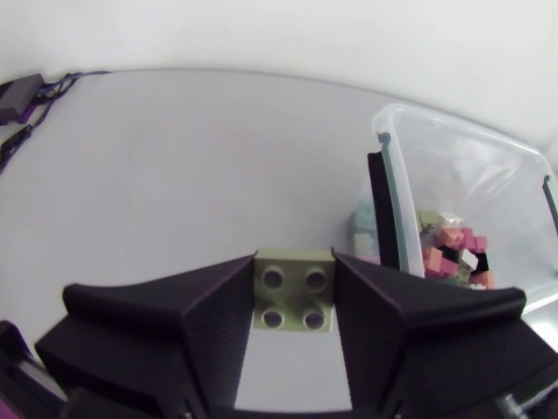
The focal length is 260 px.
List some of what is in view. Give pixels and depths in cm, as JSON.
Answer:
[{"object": "lime brick", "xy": [294, 302], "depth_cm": 10.3}]

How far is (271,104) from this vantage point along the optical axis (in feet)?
1.402

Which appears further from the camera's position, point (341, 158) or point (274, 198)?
point (341, 158)

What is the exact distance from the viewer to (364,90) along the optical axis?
0.479m

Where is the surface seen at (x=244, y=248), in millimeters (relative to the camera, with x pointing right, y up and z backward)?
(-42, -48, -317)

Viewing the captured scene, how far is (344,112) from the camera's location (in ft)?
1.440

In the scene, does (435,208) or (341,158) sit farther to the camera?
(341,158)

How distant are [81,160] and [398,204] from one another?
0.451m

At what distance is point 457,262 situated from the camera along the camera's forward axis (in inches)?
11.80

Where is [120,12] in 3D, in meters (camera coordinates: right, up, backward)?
(-0.304, 0.354, -0.318)

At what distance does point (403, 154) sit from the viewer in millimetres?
240

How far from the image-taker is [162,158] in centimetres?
35.9

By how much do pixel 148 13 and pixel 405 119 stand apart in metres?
0.462

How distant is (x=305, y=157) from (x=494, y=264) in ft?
1.240

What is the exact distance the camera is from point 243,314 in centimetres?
8.8

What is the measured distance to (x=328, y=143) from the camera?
40.1 cm

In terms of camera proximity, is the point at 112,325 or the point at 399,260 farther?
the point at 399,260

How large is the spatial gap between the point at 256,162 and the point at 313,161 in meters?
0.084
